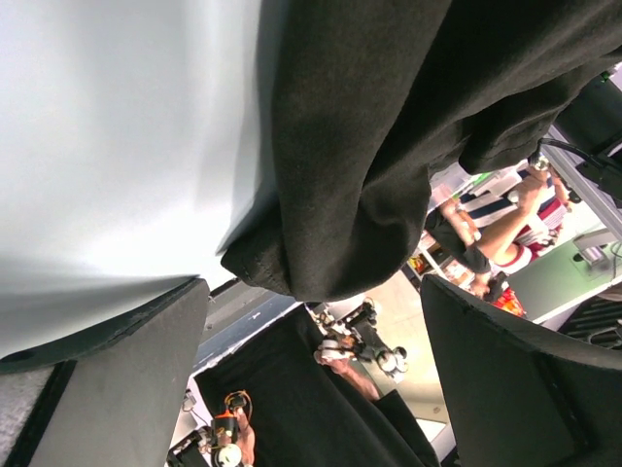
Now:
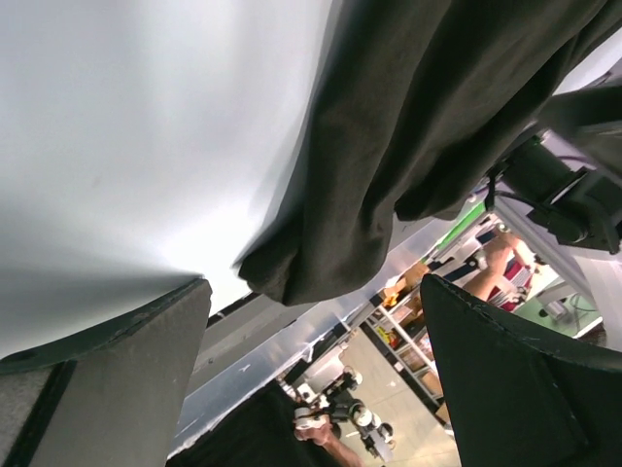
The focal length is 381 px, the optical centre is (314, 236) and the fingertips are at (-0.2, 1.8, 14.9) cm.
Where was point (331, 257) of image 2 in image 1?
[328, 260]
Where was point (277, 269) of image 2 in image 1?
[258, 264]
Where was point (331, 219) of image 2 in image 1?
[315, 226]
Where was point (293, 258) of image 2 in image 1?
[277, 253]
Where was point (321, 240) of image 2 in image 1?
[306, 249]
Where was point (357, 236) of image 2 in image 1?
[363, 229]
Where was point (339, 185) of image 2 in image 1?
[315, 191]
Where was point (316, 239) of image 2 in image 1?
[299, 248]
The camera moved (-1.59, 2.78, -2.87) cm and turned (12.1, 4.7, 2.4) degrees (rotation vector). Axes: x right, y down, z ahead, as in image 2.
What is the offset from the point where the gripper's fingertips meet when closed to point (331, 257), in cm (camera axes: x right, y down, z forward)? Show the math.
In image 1: (328, 260)
Lens distortion: small
Corrected for the turn = (328, 260) rotated by (-12.1, -4.7, -2.4) degrees = (299, 343)
Shift in y = 343 - 257 = 86 px
Pixels from centre = 343 - 236 = 107 px
Depth = (focal length * move down - pixels from centre * move ahead) / shift = (381 * 2.78 - 107 * (-2.87)) / 86 = (1059.18 - (-307.09)) / 86 = 1366.27 / 86 = 15.9 cm
Right of the camera = (x - centre x) * depth / focal length = (331 - 314) * 15.9 / 381 = 0.7 cm
Down from the camera = (y - centre y) * depth / focal length = (257 - 236) * 15.9 / 381 = 0.9 cm
Offset = (right, down, depth) - fingertips = (0.7, 0.9, 15.9) - (-0.2, 1.8, 14.9) = (0.9, -0.9, 1.0) cm
If I closed now, would that point be between the fingertips? maybe
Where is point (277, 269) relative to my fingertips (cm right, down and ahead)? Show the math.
In image 1: (258, 264)
Lens distortion: small
Corrected for the turn = (258, 264) rotated by (-12.1, -4.7, -2.4) degrees = (226, 352)
Shift in y = 352 - 269 = 83 px
Pixels from centre = 352 - 236 = 116 px
Depth = (focal length * move down - pixels from centre * move ahead) / shift = (381 * 2.78 - 116 * (-2.87)) / 83 = (1059.18 - (-332.92)) / 83 = 1392.1 / 83 = 16.8 cm
Right of the camera = (x - centre x) * depth / focal length = (277 - 314) * 16.8 / 381 = -1.6 cm
Down from the camera = (y - centre y) * depth / focal length = (269 - 236) * 16.8 / 381 = 1.5 cm
Offset = (right, down, depth) - fingertips = (-1.6, 1.5, 16.8) - (-0.2, 1.8, 14.9) = (-1.4, -0.3, 1.9) cm
If I closed now, would that point be between the fingertips? maybe
